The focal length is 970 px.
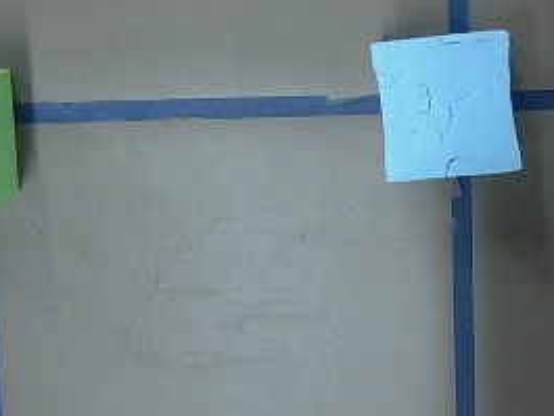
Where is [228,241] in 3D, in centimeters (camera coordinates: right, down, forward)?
(-2.3, 1.6, 49.3)

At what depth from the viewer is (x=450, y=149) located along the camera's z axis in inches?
16.09

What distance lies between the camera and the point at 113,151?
492mm

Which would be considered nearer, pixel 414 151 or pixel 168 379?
pixel 414 151

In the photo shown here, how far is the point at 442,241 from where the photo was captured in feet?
1.56

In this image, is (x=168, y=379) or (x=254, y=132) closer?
(x=254, y=132)

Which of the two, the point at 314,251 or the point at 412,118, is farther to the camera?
the point at 314,251

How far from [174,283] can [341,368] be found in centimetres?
9.4

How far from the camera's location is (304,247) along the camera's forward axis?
48.8 cm

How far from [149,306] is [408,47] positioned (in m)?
0.20

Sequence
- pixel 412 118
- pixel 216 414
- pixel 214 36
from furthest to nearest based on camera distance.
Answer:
pixel 216 414, pixel 214 36, pixel 412 118

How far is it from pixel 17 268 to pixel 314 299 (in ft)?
0.49

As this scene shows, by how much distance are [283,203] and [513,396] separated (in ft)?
0.50

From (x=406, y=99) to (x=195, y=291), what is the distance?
159 mm

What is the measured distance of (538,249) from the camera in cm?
47.0

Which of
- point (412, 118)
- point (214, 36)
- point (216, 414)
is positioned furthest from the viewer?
point (216, 414)

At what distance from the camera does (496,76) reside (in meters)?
0.40

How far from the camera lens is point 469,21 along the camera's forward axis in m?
0.45

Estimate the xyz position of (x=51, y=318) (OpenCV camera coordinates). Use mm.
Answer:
(-111, 55, 516)

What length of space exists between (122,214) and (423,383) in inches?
6.80

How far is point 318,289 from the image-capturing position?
49.1 centimetres

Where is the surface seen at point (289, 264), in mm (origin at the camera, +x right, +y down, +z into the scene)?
(7, 28, 491)

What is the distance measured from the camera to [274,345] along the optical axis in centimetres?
50.1
